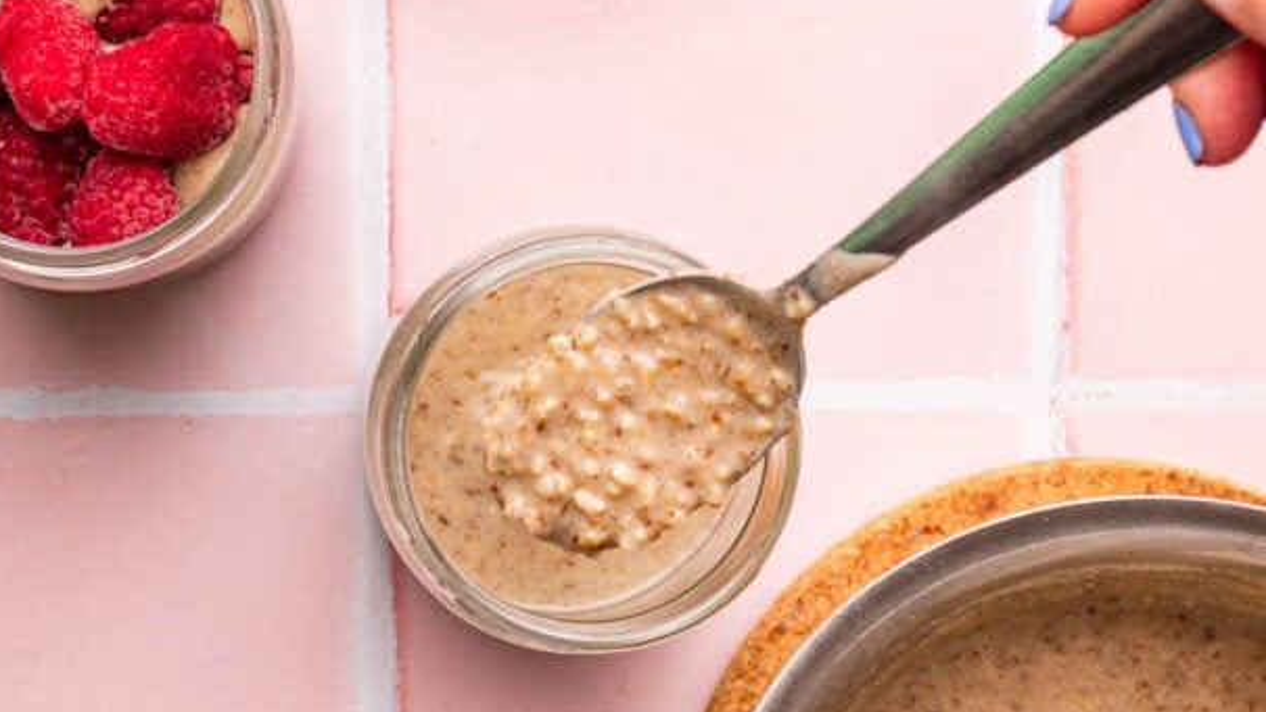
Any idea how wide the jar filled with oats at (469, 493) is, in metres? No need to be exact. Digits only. 0.07
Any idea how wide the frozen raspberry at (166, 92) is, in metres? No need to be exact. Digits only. 0.02
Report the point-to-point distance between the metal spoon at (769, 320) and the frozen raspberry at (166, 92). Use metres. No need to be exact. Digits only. 0.10
